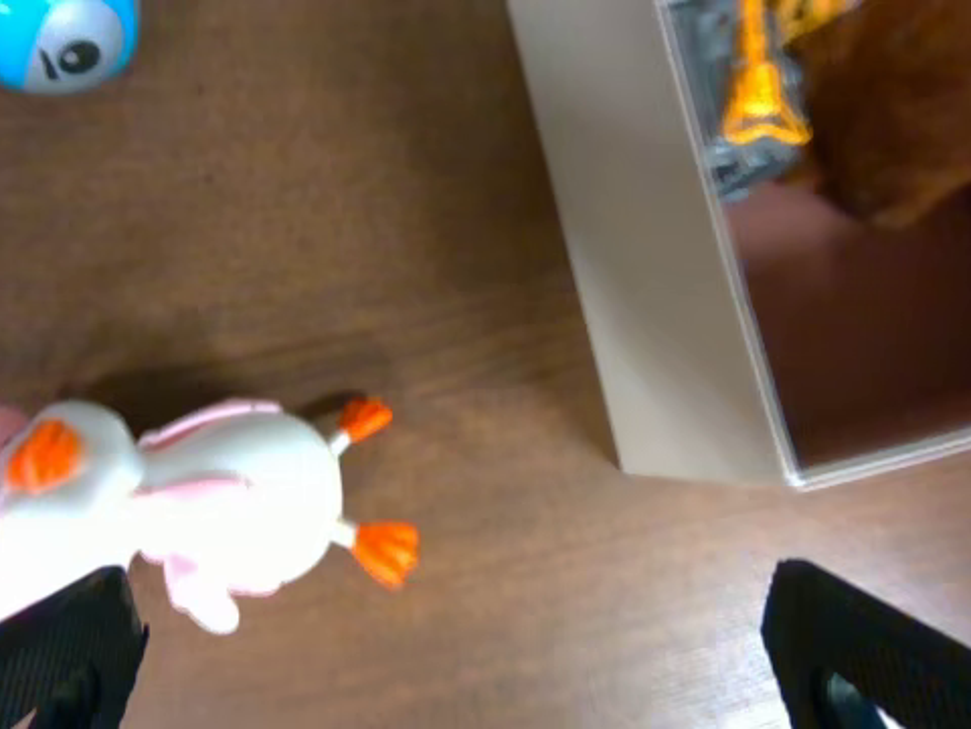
**Toward which side of the picture must the brown plush animal near (x=949, y=82) be pushed to come into line with the gripper? Return JSON.**
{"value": "left"}

**Given that the brown plush animal near (x=949, y=82) won't move, must the blue ball near (x=49, y=47) go left or right to reach it? Return JSON.**
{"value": "right"}

